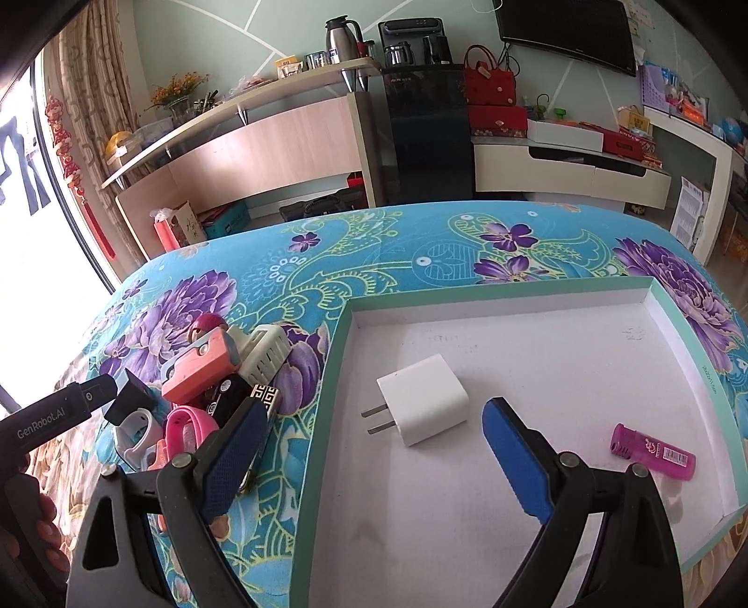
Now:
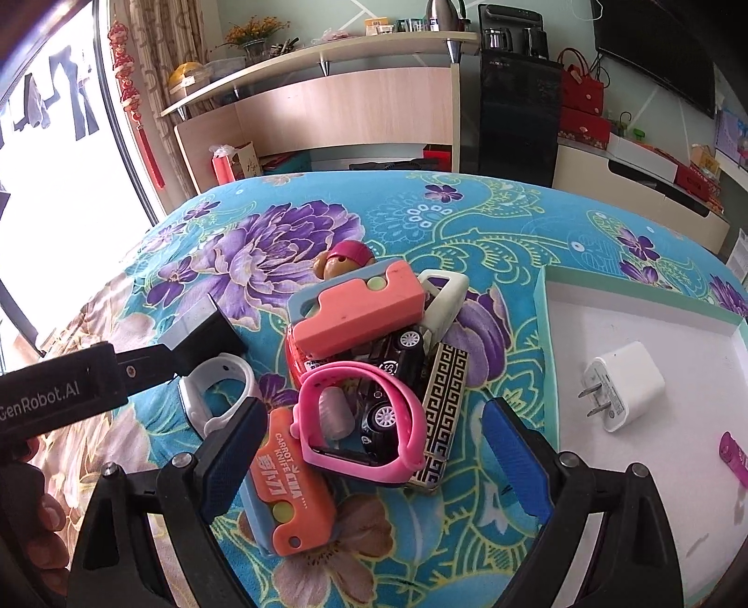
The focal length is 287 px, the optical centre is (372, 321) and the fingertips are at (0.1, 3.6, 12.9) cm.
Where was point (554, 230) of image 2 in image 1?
[401, 251]
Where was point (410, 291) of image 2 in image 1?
[218, 352]
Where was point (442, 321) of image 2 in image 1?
[255, 367]
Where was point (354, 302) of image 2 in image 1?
[189, 366]
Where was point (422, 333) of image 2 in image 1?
[241, 379]
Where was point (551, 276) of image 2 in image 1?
[358, 307]
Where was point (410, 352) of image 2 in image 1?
[226, 395]
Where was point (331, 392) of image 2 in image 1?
[189, 427]
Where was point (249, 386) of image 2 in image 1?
[148, 429]
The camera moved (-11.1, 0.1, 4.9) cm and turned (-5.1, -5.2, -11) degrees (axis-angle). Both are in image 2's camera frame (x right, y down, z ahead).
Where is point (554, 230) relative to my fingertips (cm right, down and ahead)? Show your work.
Match in image 1: (401, 251)
Lens distortion: too large to triangulate
Depth ≈ 23.7 cm
Right of the camera ≈ 18.4 cm
Down from the camera ≈ -9.2 cm
Offset = (right, down, depth) − fingertips = (18.4, -9.2, 23.7) − (0.1, 3.6, 12.9) = (18.3, -12.8, 10.8) cm
Between the fingers? no
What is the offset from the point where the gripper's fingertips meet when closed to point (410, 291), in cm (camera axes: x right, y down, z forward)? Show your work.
Match in image 1: (218, 352)
Lens distortion: too large to triangulate
Depth ≈ 14.1 cm
Right of the camera = (x − centre x) × depth ÷ focal length = (410 − 372) × 14.1 ÷ 287 = 1.9 cm
Down from the camera = (y − centre y) × depth ÷ focal length = (291 − 321) × 14.1 ÷ 287 = -1.5 cm
Offset = (right, down, depth) − fingertips = (1.9, -1.5, 14.1) − (0.1, 3.6, 12.9) = (1.8, -5.1, 1.2) cm
Between the fingers? no
